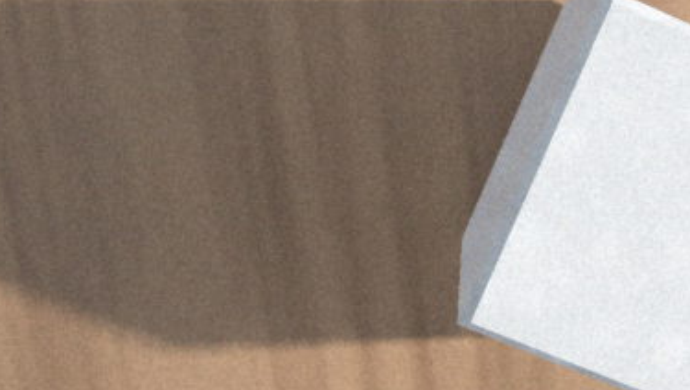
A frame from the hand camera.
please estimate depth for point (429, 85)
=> Around 0.120 metres.
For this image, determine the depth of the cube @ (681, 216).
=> Around 0.080 metres.
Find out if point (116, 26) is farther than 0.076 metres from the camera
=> Yes.
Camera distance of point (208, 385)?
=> Around 0.135 metres.
